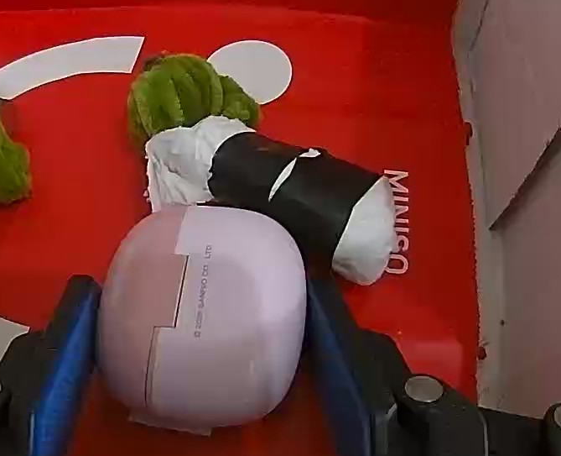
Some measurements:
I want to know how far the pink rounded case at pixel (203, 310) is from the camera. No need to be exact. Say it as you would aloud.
ninety-four millimetres
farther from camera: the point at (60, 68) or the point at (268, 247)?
the point at (60, 68)
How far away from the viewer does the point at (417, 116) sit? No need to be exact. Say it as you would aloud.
one hundred forty-nine millimetres
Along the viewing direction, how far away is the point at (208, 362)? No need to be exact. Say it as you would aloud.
ninety-two millimetres
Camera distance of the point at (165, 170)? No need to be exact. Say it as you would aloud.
one hundred twenty-one millimetres
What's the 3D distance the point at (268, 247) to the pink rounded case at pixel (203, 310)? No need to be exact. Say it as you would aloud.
nineteen millimetres
